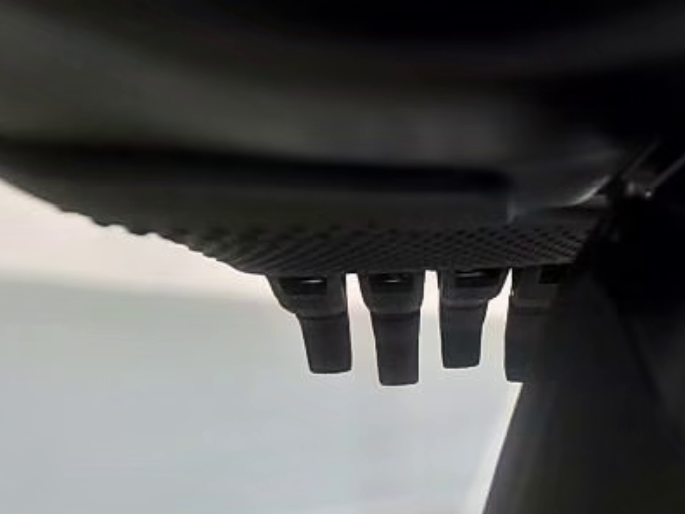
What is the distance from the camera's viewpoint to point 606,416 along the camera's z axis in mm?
55

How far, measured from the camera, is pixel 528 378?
0.072m

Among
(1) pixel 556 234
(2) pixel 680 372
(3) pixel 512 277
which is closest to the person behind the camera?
(2) pixel 680 372

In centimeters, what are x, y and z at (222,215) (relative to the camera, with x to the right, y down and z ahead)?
(-1.5, -0.5, 7.0)

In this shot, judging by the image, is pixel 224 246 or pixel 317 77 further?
pixel 224 246

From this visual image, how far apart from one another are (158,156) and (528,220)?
0.152 feet

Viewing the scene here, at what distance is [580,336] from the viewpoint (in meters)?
0.060

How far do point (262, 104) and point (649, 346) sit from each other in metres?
0.048

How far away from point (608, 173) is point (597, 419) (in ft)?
0.095

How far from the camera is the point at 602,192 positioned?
6.2 cm

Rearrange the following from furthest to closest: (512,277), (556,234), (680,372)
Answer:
(512,277) → (556,234) → (680,372)

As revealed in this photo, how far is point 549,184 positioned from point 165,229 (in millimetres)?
51

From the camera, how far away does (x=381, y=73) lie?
0.175 feet

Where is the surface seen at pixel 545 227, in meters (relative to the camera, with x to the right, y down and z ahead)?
(0.028, -0.004, 0.071)

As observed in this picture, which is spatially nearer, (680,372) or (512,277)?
(680,372)

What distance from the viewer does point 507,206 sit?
0.067m

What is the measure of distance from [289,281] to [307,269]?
0.024m

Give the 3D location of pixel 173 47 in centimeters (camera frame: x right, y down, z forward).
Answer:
(-1.5, -1.9, 5.5)

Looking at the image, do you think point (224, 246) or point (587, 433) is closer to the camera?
point (587, 433)

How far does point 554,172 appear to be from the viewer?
0.197ft

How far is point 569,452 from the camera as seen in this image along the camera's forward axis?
59 mm

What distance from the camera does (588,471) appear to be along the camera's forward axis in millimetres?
56
